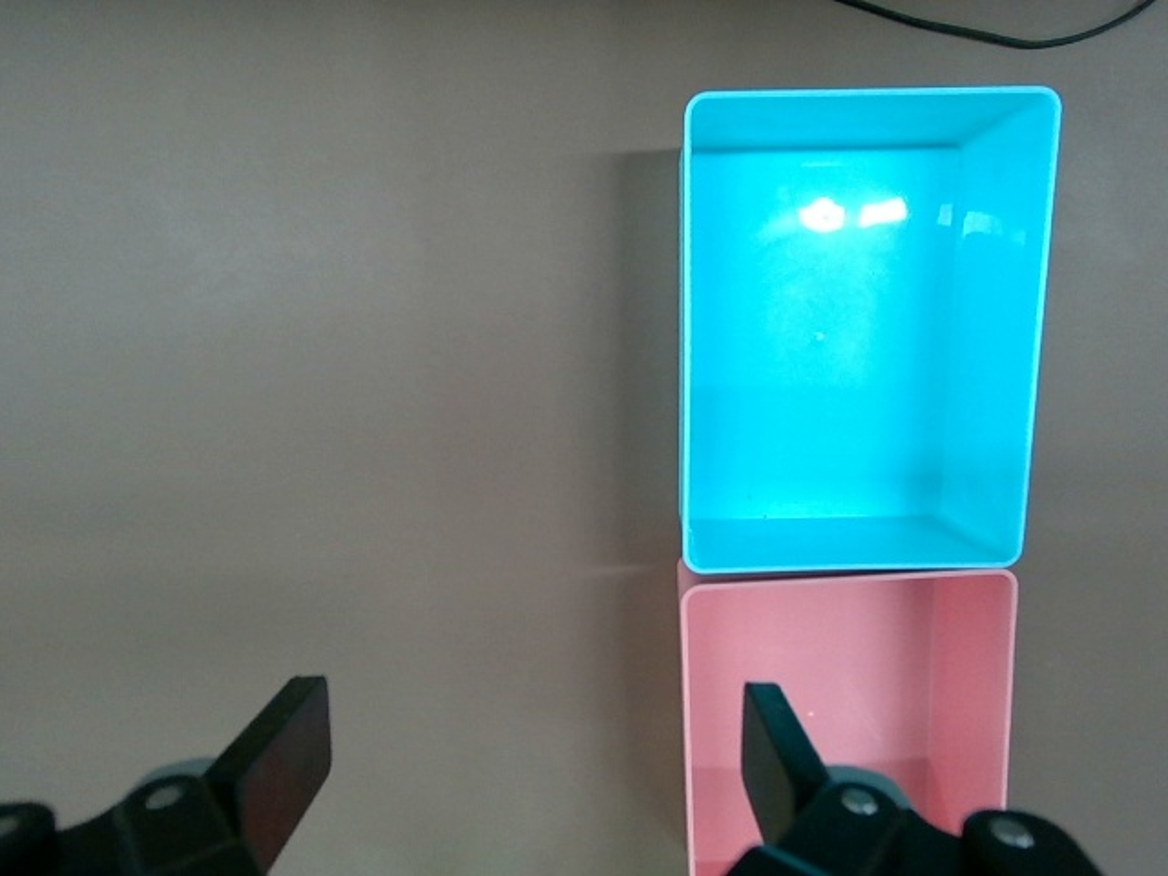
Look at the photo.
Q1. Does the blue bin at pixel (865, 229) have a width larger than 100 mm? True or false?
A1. true

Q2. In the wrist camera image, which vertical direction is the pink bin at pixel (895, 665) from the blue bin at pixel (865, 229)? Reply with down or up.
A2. down

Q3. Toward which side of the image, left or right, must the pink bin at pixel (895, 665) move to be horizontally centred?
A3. left

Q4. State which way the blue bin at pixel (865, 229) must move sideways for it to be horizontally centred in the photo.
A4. left

